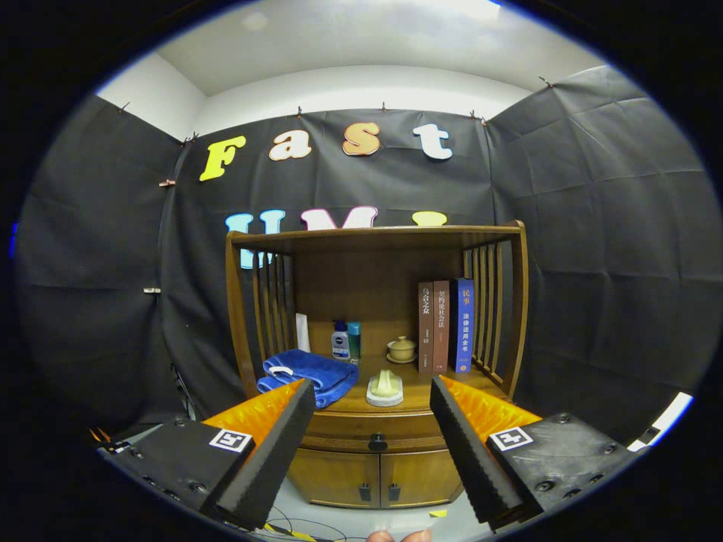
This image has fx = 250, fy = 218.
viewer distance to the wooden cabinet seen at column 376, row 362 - 67.1 centimeters
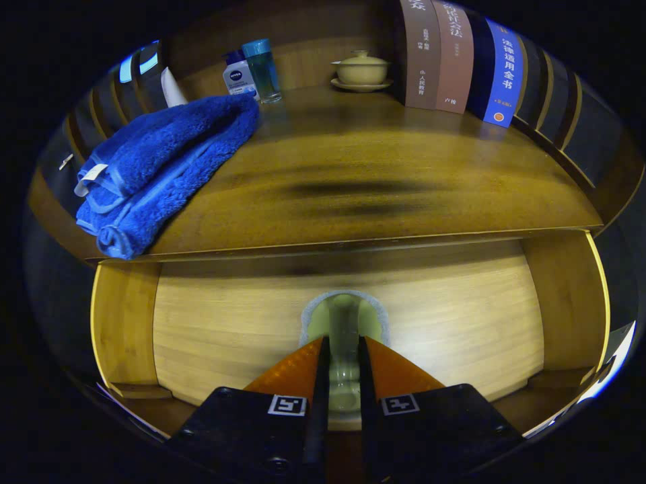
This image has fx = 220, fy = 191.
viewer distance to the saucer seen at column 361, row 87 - 21.6 centimeters
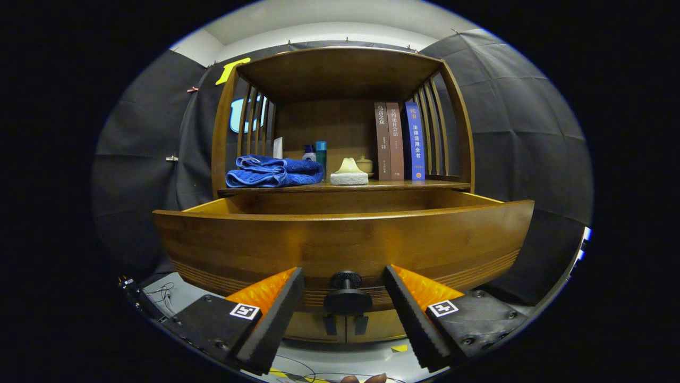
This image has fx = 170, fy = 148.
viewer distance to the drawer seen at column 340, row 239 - 13.6 centimeters
